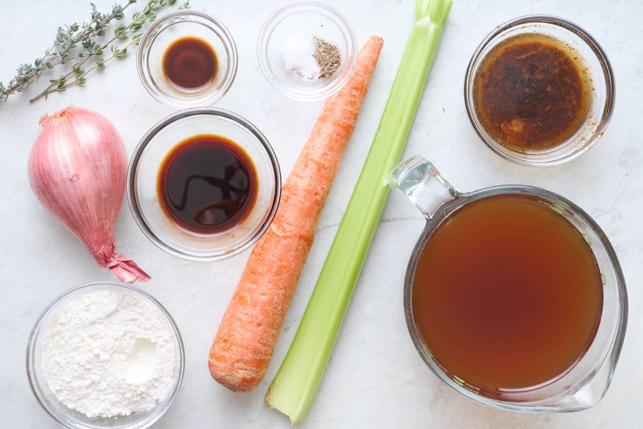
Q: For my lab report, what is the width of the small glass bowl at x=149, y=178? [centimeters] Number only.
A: 8.1
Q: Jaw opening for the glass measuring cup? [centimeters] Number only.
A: 10.5
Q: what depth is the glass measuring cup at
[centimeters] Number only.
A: 37.2
